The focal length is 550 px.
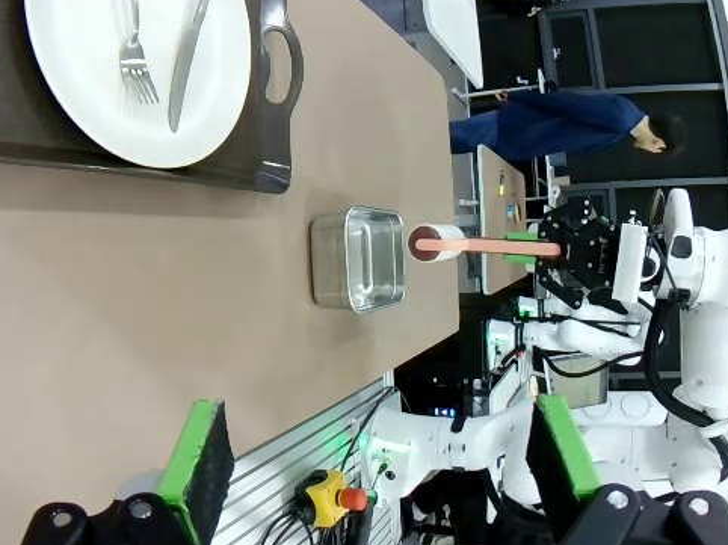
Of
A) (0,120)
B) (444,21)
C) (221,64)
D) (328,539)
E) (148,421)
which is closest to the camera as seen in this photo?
(0,120)

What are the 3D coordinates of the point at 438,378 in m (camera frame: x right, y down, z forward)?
(0.295, 0.419, 2.134)

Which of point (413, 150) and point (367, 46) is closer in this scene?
point (367, 46)

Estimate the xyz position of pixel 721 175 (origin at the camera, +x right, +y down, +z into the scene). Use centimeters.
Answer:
(288.3, -76.6, 373.4)

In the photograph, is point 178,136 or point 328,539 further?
point 328,539

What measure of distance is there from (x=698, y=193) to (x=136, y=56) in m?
4.546

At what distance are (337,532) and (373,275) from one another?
52.3cm

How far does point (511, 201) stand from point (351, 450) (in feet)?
6.137

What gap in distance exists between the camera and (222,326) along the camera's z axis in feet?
1.636

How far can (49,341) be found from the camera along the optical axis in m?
0.327

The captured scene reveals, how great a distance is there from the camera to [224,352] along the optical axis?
0.501 meters

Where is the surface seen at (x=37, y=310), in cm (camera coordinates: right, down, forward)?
(-21.6, 2.6, 31.8)

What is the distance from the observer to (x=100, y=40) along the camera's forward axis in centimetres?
34.3

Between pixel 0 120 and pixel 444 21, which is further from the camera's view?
pixel 444 21

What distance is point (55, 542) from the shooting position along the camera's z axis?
0.085 meters

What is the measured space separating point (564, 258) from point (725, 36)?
4.255 m

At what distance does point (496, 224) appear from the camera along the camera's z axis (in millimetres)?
2247

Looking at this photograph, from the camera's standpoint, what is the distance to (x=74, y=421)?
1.118ft

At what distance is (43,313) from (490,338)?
1.980 metres

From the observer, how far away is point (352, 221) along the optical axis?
66.0cm

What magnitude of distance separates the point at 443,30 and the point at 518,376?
1.820 meters

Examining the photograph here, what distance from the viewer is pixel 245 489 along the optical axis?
740 mm

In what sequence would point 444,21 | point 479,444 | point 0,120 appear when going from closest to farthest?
point 0,120 → point 479,444 → point 444,21
